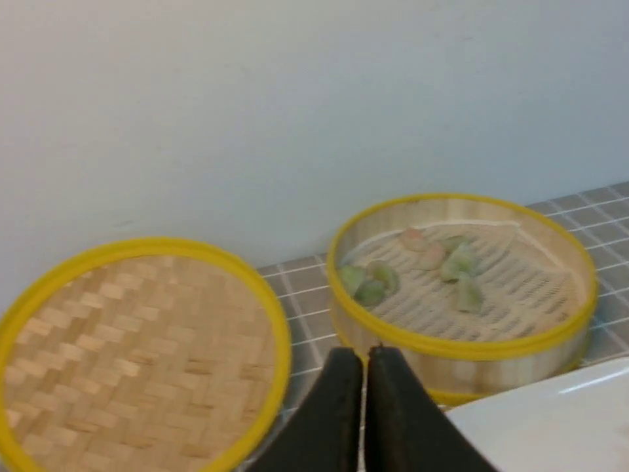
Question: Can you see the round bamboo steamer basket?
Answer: yes

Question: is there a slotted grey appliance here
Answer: no

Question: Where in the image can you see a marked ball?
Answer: no marked ball visible

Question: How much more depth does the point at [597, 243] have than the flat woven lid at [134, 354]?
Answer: 6.8 inches

